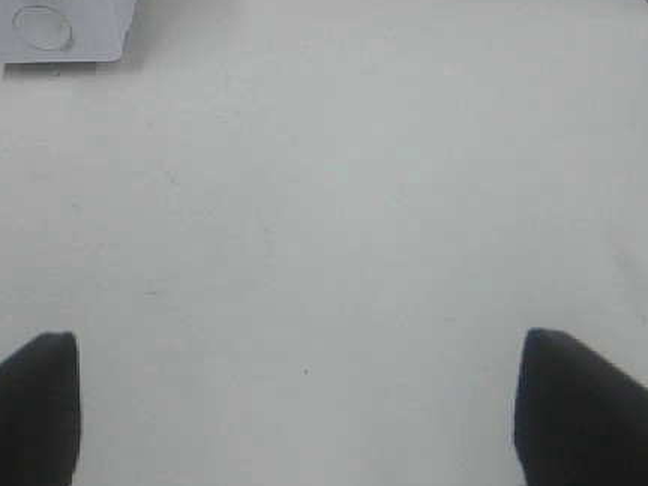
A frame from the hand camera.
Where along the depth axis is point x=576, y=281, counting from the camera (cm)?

43.2 centimetres

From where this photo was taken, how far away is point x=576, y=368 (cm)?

10.4 centimetres

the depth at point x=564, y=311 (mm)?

420 millimetres

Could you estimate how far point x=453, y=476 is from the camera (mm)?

364 millimetres

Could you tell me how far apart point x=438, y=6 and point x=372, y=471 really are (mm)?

368 millimetres

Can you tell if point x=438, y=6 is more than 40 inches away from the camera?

no

